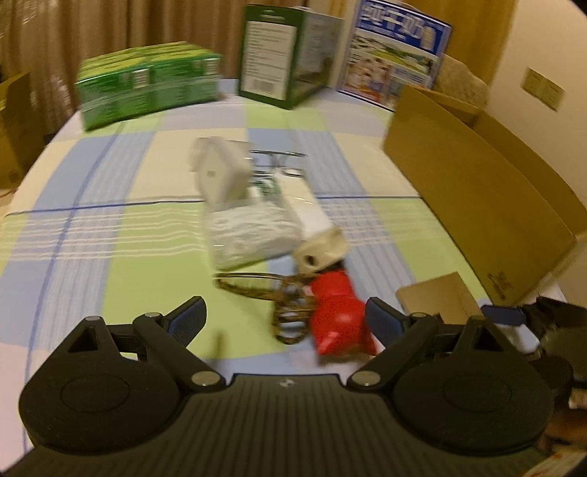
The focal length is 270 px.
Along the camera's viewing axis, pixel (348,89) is 62.2 centimeters out.
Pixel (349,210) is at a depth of 31.5 centimeters.
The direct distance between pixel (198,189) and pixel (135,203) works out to 7.4 centimeters.
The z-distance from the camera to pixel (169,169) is 31.8 centimeters.
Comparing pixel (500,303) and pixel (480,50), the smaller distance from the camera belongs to pixel (500,303).
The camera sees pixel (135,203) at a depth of 26.8 centimeters.
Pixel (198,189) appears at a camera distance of 29.9 centimeters.
